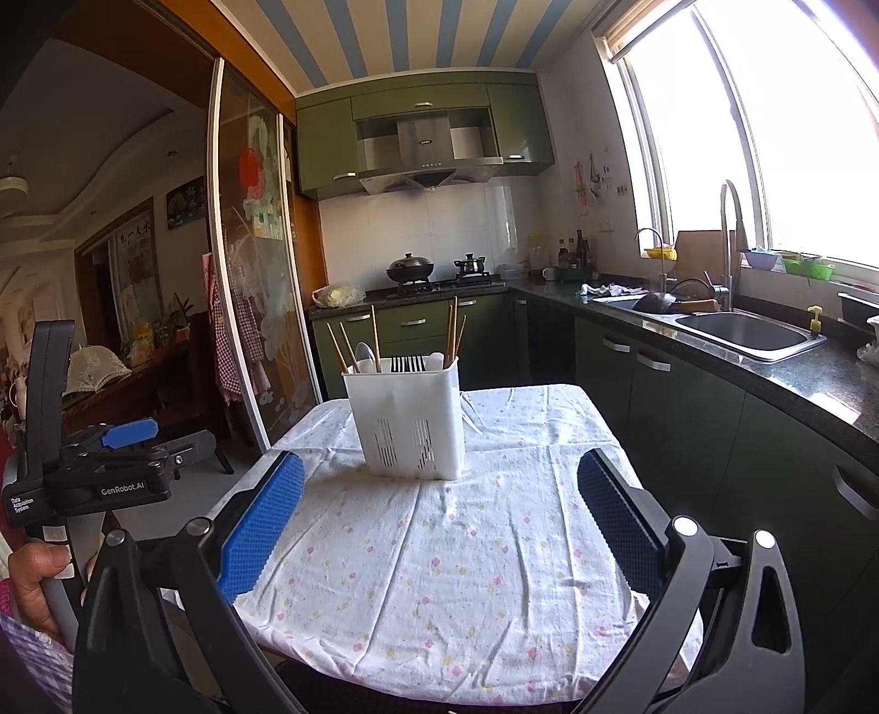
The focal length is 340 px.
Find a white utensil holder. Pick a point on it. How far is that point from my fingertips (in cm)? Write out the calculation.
Where the fingertips would meet: at (439, 456), depth ~ 12.9 cm
White utensil holder: at (407, 415), depth ~ 41.0 cm
Forward = object depth - fingertip depth = 41.0 - 12.9 = 28.1 cm
Right of the fingertips ~ -3.7 cm
Down from the fingertips ~ 2.7 cm
Total distance = sqrt(forward**2 + right**2 + down**2) = sqrt(28.1**2 + (-3.7)**2 + 2.7**2) = 28.5 cm
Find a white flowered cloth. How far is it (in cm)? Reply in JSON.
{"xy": [477, 589], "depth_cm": 26.0}
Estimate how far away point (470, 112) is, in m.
1.869
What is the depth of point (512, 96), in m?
1.763
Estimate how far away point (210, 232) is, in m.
1.015
